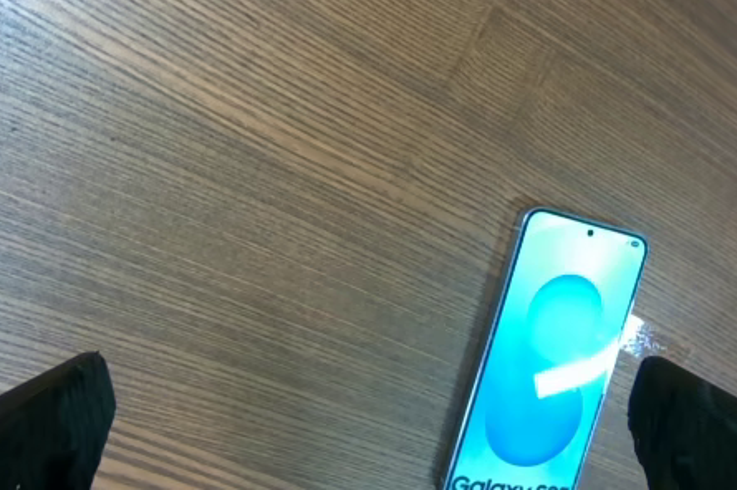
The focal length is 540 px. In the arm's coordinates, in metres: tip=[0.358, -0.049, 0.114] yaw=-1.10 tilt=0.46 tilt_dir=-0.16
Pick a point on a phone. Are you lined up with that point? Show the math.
Phone: at (575, 265)
Where the gripper would land: (288, 246)
Error right in the picture ~ 0.130 m
Error up in the picture ~ -0.013 m
Picture right, in the arm's axes = (cos(yaw), sin(yaw)) = (cos(-1.10), sin(-1.10)) = (0.454, -0.891)
Picture up, in the arm's axes = (-sin(yaw), cos(yaw)) = (0.891, 0.454)
Move = error right * picture right + error up * picture up = 0.130 * (0.454, -0.891) + (-0.013) * (0.891, 0.454) = (0.047, -0.122) m
Goal = tip + move = (0.358, -0.049) + (0.047, -0.122) = (0.405, -0.171) m
Distance to move = sqrt(0.047**2 + (-0.122)**2) = 0.131 m
Lined up (within 0.02 m)? 0.131 >= 0.02, so no
